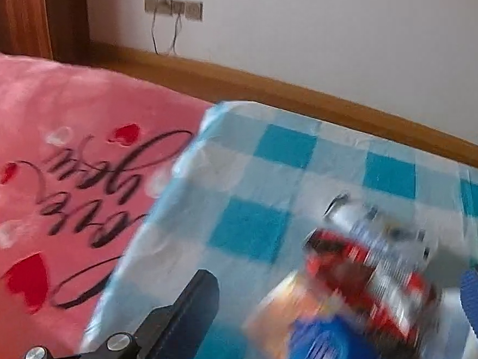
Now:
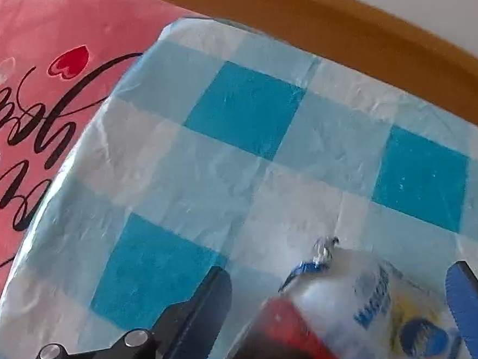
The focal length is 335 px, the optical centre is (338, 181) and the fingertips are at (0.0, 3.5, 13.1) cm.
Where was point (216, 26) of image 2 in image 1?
[256, 104]
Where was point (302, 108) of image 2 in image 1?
[318, 146]
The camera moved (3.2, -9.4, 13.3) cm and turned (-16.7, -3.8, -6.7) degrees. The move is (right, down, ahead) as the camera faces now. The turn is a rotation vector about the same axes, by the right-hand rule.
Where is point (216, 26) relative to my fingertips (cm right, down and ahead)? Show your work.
Same point in image 1: (256, 104)
Lens distortion: too large to triangulate
Depth ≈ 20.4 cm
Right of the camera ≈ -8.5 cm
Down from the camera ≈ -10.8 cm
Offset = (right, down, depth) - fingertips = (-8.5, -10.8, 20.4) - (0.0, 3.5, 13.1) = (-8.5, -14.3, 7.3) cm
Is that point where the fingertips would close? no
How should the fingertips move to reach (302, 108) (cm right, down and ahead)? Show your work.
Same point in image 1: (318, 146)
Lens distortion: small
With the camera's turn undone = (318, 146) rotated by (16.7, 3.8, 6.7) degrees = (350, 40)
Disparity in y = 40 - 108 = -68 px
Pixels from centre = 40 - 181 = -141 px
Depth = (focal length * move down - pixels from centre * move ahead) / disparity = (335 * (-9.4) - (-141) * 13.3) / (-68) = (-3149 - (-1875.3)) / (-68) = -1273.7 / (-68) = 18.7 cm
Right of the camera = (x - centre x) * depth / focal length = (302 - 338) * 18.7 / 335 = -2.0 cm
Down from the camera = (y - centre y) * depth / focal length = (108 - 181) * 18.7 / 335 = -4.1 cm
Offset = (right, down, depth) - fingertips = (-2.0, -4.1, 18.7) - (0.0, 3.5, 13.1) = (-2.0, -7.6, 5.6) cm
Is that point where the fingertips would close? no
